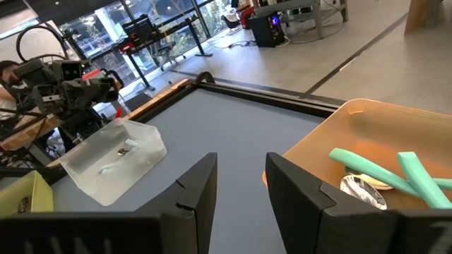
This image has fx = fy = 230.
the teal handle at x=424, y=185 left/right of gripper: Right.
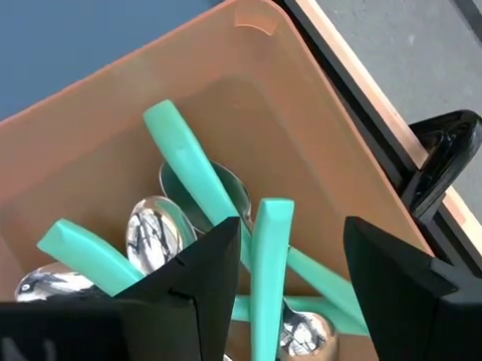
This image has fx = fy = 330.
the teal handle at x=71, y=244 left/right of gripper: Left.
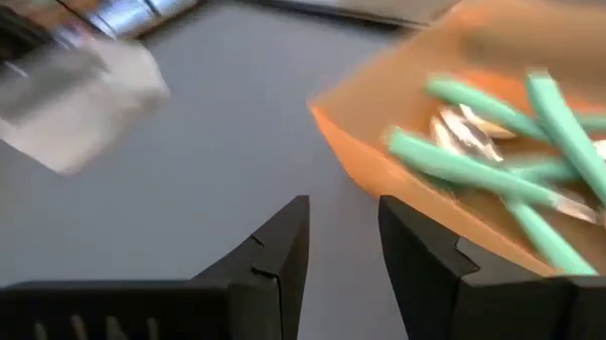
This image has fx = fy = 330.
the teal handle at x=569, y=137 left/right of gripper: Right.
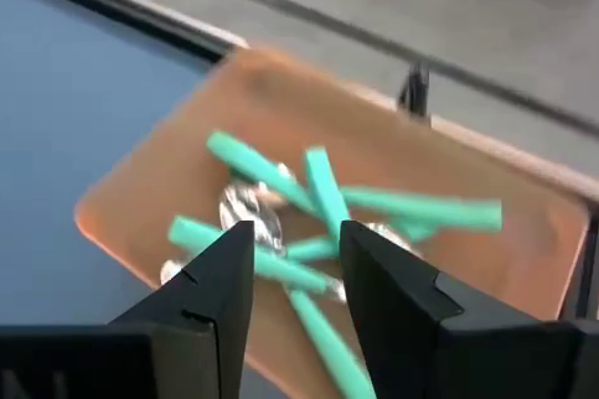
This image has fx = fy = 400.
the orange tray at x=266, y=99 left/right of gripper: Left.
